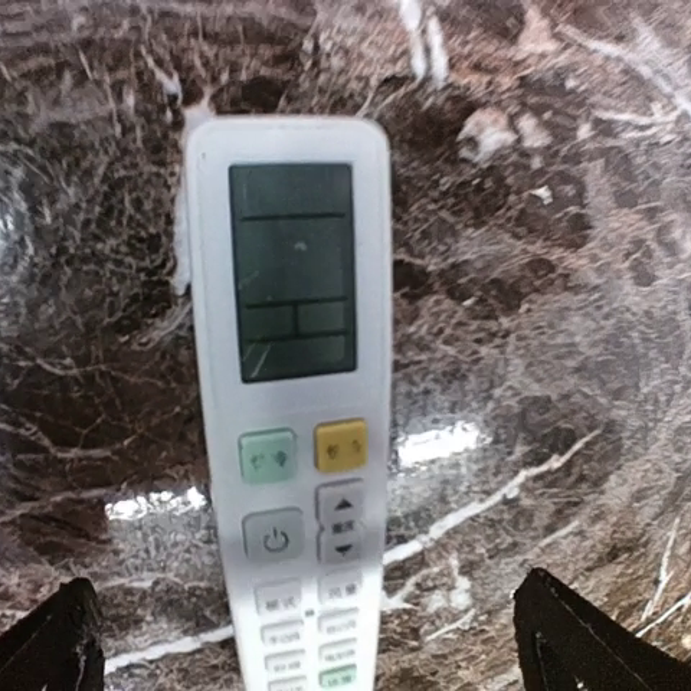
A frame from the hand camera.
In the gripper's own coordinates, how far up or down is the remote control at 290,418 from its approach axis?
3.9 centimetres up.
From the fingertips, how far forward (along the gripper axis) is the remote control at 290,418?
1.3 centimetres.
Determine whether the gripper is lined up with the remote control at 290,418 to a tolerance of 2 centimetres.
no
